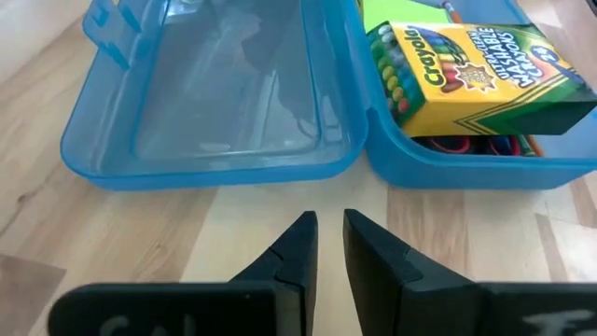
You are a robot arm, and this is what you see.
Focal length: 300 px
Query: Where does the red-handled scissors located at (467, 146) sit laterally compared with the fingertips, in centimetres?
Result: right 8.4cm
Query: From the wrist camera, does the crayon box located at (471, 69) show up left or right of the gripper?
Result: right
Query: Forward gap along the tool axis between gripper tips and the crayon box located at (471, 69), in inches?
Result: 2.6in
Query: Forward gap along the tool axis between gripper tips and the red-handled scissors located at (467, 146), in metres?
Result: 0.070m
